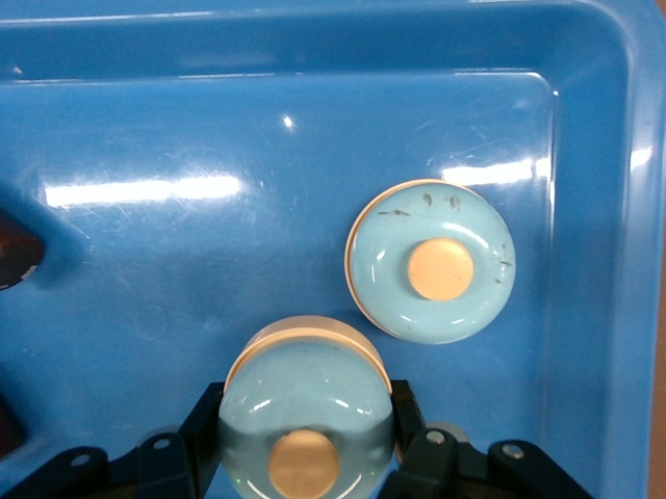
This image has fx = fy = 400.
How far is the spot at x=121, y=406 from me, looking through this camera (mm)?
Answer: Roughly 188 millimeters.
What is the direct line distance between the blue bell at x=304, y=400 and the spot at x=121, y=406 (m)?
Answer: That's roughly 0.121 meters.
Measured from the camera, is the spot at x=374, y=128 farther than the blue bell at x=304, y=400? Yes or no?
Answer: Yes.
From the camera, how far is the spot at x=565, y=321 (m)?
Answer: Approximately 0.154 meters.
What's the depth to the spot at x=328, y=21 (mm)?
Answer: Depth: 141 millimeters.
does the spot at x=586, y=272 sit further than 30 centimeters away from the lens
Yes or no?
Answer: No.
